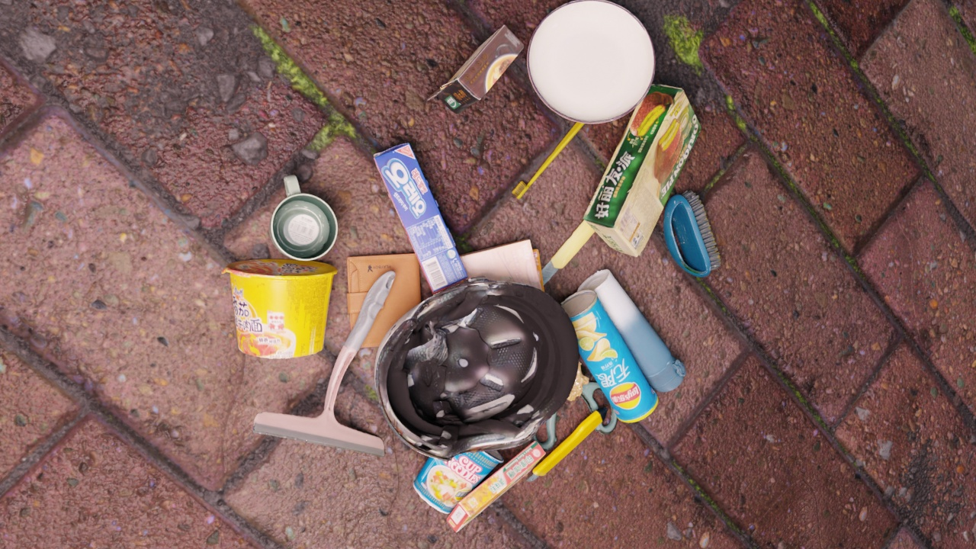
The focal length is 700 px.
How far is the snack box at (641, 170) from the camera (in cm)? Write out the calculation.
Edge pixels: (682, 89), (607, 244)
Physical span parallel to the image plane ≈ 26.5 cm
Span in pixels = √((682 - 607)² + (244 - 89)²) = 172 px
Depth = focal length · physical span / span in pixels = 700 · 26.5 / 172 = 107.8 cm
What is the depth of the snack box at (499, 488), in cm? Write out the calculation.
Edge pixels: (449, 524), (542, 446)
Physical span parallel to the image plane ≈ 17.6 cm
Span in pixels = √((542 - 449)² + (524 - 446)²) = 121 px
Depth = focal length · physical span / span in pixels = 700 · 17.6 / 121 = 101.8 cm
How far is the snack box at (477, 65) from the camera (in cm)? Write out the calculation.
Edge pixels: (516, 37), (447, 107)
Physical span parallel to the image plane ≈ 13.8 cm
Span in pixels = √((516 - 447)² + (107 - 37)²) = 98 px
Depth = focal length · physical span / span in pixels = 700 · 13.8 / 98 = 98.6 cm
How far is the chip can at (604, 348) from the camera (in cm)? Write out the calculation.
Edge pixels: (570, 295), (644, 418)
Physical span parallel to the image plane ≈ 21.9 cm
Span in pixels = √((644 - 570)² + (418 - 295)²) = 144 px
Depth = focal length · physical span / span in pixels = 700 · 21.9 / 144 = 106.5 cm
